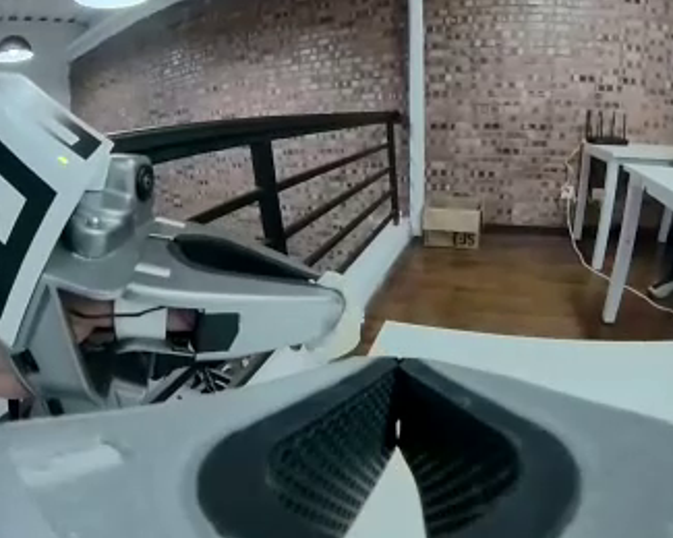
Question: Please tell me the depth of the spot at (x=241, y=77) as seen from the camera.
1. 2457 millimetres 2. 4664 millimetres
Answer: 1. 2457 millimetres

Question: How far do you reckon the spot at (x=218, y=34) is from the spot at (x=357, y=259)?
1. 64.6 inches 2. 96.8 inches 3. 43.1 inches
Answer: 2. 96.8 inches

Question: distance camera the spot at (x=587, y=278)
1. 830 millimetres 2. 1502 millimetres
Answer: 2. 1502 millimetres

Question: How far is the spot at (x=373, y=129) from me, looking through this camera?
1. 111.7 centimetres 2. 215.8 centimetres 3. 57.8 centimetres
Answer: 2. 215.8 centimetres

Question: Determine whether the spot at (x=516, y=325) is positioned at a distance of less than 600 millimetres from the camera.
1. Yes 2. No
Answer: 2. No

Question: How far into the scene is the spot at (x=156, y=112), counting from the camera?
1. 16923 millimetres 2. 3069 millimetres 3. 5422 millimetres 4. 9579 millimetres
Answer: 2. 3069 millimetres

